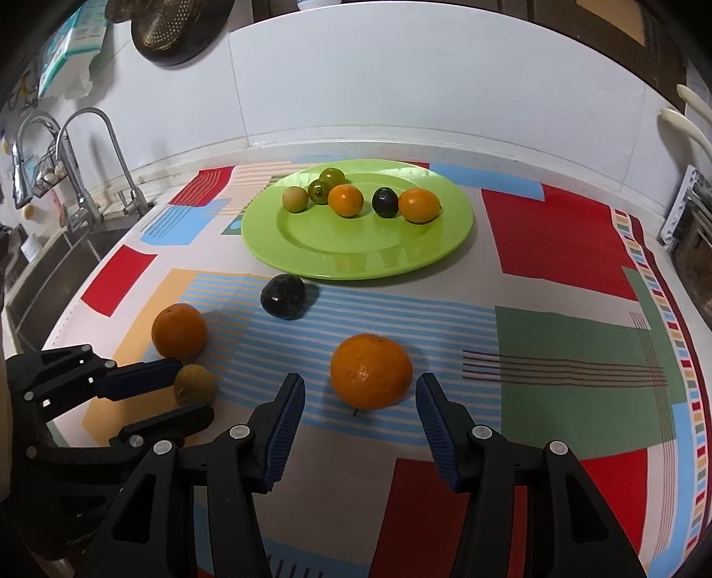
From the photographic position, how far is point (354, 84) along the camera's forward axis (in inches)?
10.39

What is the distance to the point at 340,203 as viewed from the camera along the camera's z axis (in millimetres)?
238

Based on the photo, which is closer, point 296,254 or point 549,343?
point 549,343

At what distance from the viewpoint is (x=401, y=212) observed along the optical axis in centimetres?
23.8

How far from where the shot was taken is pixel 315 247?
0.733 ft

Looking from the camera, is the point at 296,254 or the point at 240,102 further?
the point at 240,102

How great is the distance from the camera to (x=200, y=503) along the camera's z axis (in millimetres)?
102

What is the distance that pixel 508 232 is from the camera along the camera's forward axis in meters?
0.238

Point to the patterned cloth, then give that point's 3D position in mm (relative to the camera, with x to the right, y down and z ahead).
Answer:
(565, 356), at (143, 35, 149)

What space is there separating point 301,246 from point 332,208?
2.15 inches

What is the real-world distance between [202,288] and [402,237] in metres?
0.179

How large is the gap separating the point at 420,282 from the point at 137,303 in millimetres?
264

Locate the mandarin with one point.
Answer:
(370,371)

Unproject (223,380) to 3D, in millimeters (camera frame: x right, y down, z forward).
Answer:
(-86, 47, 154)

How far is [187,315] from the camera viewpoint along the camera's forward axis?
151 mm

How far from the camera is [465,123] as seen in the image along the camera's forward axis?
0.274 metres

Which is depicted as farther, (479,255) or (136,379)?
(479,255)

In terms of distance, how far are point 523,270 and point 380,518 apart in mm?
211

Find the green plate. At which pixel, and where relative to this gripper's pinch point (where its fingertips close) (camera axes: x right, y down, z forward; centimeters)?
(356,262), offset (-0.3, -6.7, 6.6)

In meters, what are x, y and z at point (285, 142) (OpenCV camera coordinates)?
(-0.110, -0.241, 0.342)
